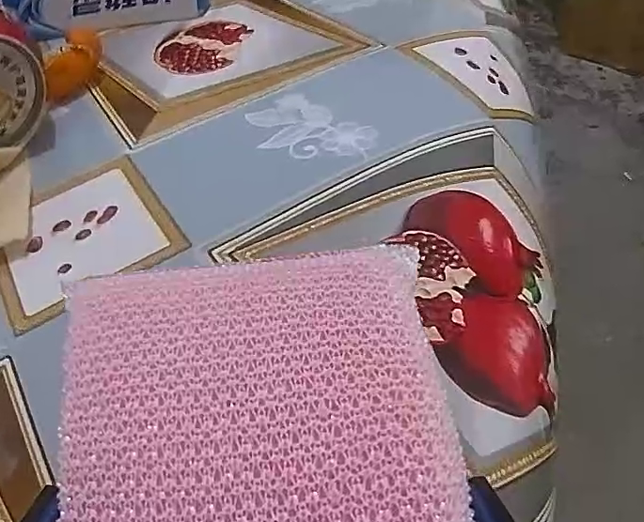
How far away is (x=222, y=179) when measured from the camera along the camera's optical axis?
0.22m

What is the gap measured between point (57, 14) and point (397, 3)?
0.663 ft

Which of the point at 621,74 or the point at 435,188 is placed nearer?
the point at 435,188

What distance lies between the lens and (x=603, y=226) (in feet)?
2.87

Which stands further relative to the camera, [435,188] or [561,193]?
[561,193]

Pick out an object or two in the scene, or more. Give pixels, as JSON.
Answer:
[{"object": "pink mesh sponge", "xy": [267, 475]}]

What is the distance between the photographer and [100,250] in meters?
0.19

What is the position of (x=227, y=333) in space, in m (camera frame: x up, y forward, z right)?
(-0.015, 0.118, -0.020)

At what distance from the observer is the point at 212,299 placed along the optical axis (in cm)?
12.6

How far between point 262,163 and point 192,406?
0.13m

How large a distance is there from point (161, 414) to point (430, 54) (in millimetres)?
230

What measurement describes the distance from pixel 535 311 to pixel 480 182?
54 mm

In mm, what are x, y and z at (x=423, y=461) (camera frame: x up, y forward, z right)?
(-35, 97, 19)

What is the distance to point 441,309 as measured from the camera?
0.17m

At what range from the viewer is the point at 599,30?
1170 mm

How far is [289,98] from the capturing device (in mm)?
252

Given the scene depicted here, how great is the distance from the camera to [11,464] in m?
0.14

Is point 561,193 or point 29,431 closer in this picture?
point 29,431
